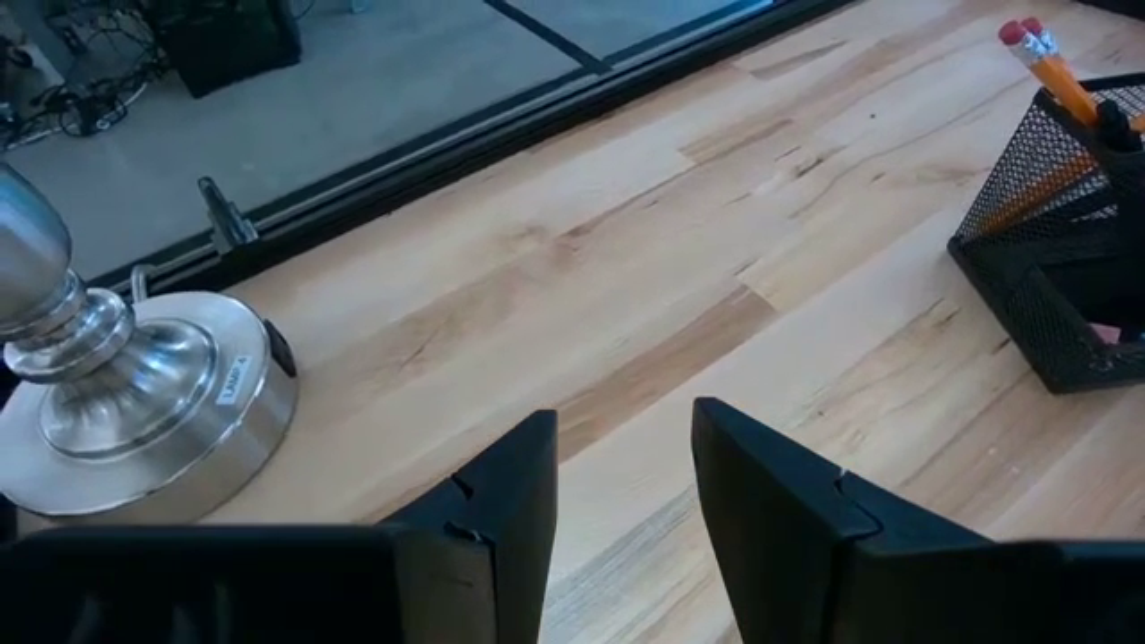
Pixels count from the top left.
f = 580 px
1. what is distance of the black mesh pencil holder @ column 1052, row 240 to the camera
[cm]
Close to 29.2 cm.
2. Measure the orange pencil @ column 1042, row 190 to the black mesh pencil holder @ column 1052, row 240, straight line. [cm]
That's roughly 4.7 cm.
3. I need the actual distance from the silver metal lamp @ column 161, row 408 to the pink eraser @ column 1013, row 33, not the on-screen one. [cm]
Looks like 37.7 cm.
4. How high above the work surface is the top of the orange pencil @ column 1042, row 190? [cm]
Its top is 9.6 cm up.
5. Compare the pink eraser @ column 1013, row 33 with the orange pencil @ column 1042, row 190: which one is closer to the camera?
The pink eraser.
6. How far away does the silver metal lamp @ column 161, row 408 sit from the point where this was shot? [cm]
The silver metal lamp @ column 161, row 408 sits about 25.8 cm away.
